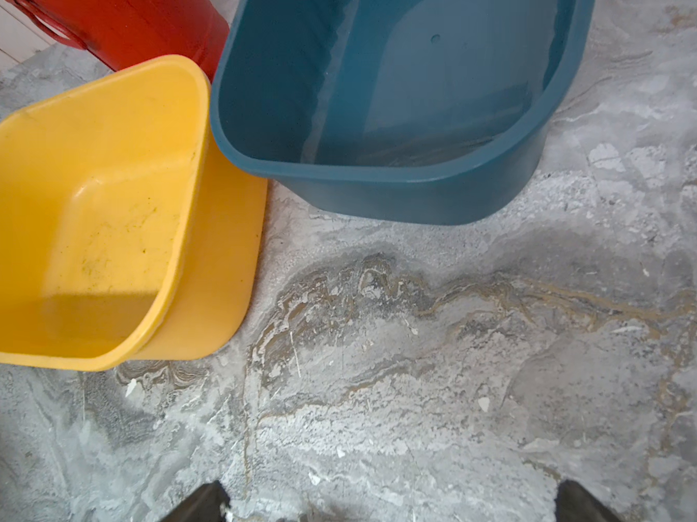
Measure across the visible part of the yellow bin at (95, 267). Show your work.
True span: about 17.3 cm
Edge pixels: (82, 369), (113, 74)
Span in pixels = sqrt((113 - 82)^2 + (369 - 74)^2) = 297 px
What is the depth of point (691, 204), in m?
0.15
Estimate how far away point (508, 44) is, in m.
0.20
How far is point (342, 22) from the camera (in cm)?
23.6
